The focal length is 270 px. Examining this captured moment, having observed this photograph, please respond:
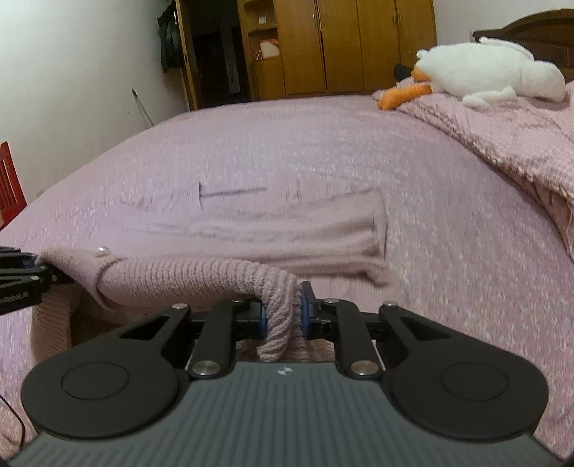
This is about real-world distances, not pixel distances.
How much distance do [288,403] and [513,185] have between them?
52.7 centimetres

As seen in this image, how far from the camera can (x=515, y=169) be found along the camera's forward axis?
13.92 inches

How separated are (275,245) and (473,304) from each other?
8.32 inches

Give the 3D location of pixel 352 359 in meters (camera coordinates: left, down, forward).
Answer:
(-0.016, 0.033, 0.061)

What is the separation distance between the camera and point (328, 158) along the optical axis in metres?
0.508

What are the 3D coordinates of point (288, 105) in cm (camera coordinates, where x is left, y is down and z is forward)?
(0.4, -57.7, 117.1)

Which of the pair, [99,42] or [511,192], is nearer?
[511,192]

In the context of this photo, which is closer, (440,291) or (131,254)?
(440,291)

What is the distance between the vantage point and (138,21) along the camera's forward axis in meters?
1.925

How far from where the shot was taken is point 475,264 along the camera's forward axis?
23.4cm

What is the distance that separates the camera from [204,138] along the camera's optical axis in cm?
78.8

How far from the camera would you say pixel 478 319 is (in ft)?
0.590

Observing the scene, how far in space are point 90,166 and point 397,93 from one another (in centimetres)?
128.7

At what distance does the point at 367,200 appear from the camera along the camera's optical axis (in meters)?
0.352

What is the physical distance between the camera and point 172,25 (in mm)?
2104

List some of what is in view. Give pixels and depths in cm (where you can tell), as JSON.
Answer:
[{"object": "wooden wardrobe", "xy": [358, 47], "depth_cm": 206.1}, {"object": "red chair", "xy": [9, 183]}]

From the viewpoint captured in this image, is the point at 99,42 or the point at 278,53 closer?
the point at 99,42

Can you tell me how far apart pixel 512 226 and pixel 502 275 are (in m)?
0.114
